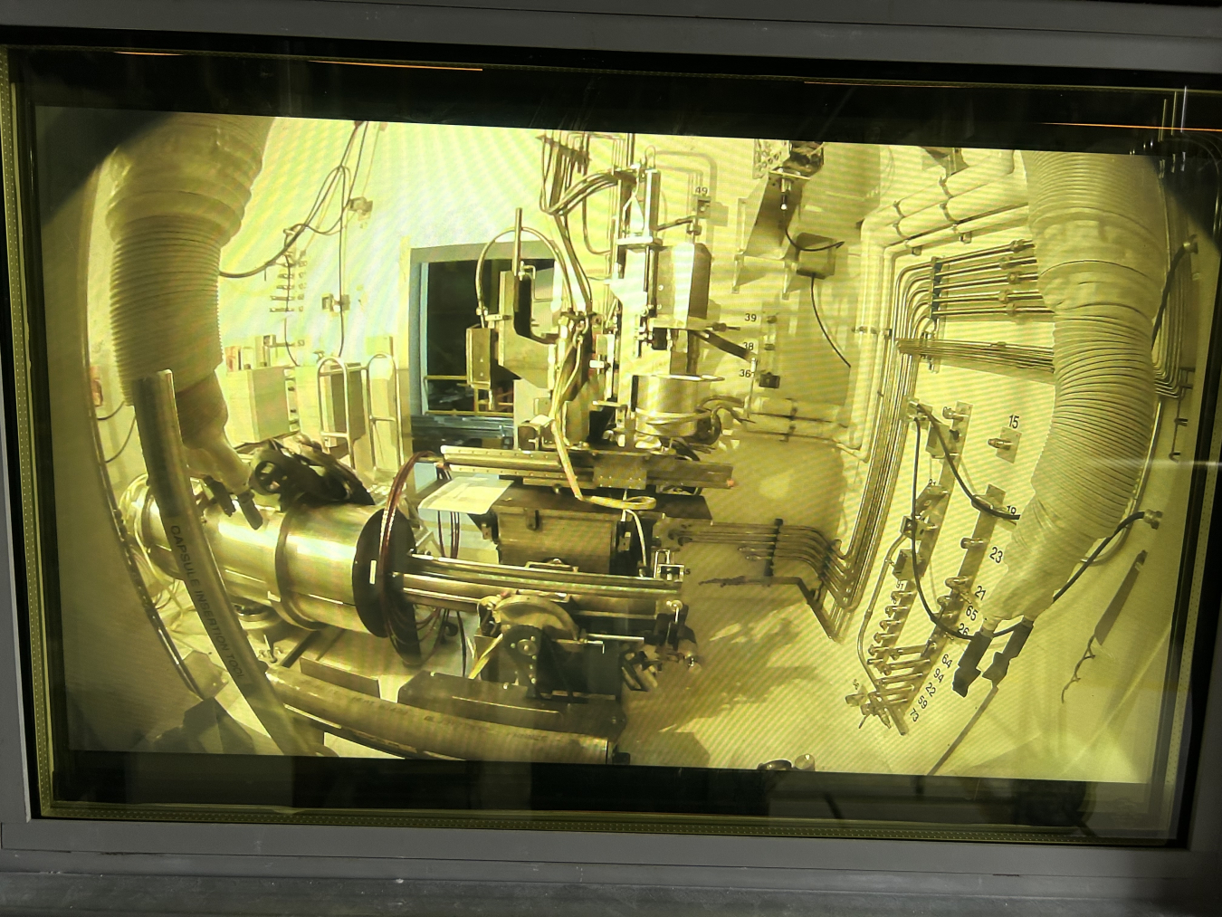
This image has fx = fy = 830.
[INFO] width (the metal pipe at <201, 557>): 0.07m
[INFO] the hose at <1088, 362> z-depth: 1.70m
